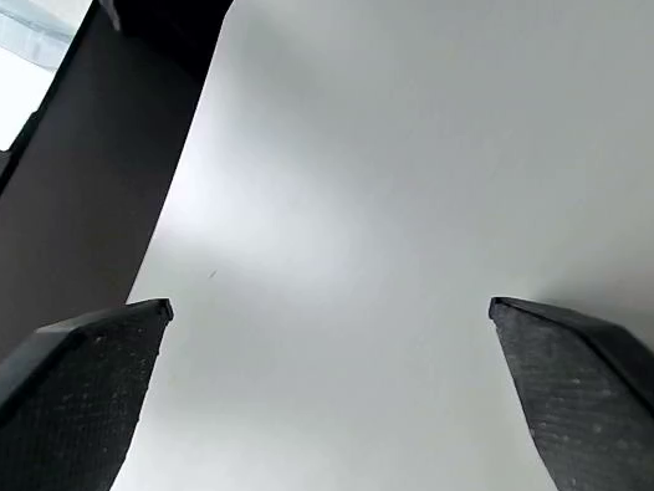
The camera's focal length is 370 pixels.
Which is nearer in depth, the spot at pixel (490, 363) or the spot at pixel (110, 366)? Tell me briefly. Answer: That's the spot at pixel (110, 366).
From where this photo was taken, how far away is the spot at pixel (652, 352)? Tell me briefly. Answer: The depth is 72 mm.
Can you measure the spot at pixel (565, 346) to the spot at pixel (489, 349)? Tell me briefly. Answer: That's roughly 29 mm.
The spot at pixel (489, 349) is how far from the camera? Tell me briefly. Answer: Looks like 95 mm.
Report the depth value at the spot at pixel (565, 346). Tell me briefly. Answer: Somewhere near 68 mm.
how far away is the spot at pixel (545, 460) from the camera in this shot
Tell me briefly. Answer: 76 mm from the camera.
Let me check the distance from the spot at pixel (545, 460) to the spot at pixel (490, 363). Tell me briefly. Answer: Approximately 23 mm.
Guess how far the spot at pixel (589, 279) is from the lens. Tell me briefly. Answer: Its depth is about 83 mm.
